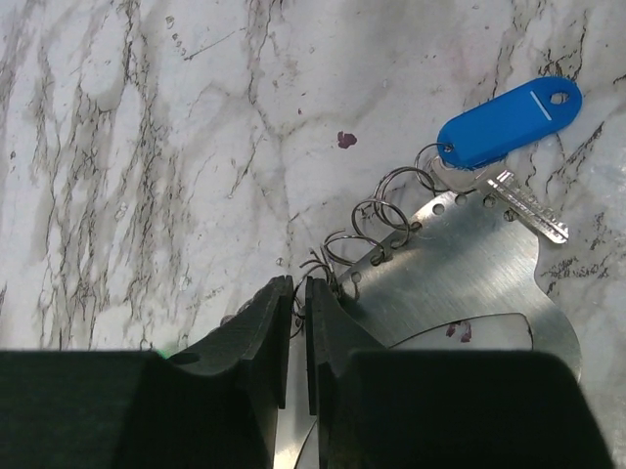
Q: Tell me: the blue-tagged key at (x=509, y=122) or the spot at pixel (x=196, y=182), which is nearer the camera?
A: blue-tagged key at (x=509, y=122)
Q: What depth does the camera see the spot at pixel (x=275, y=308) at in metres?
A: 0.117
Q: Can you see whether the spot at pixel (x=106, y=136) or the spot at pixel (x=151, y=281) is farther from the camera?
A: spot at pixel (x=106, y=136)
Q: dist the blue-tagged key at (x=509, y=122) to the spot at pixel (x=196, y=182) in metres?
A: 0.148
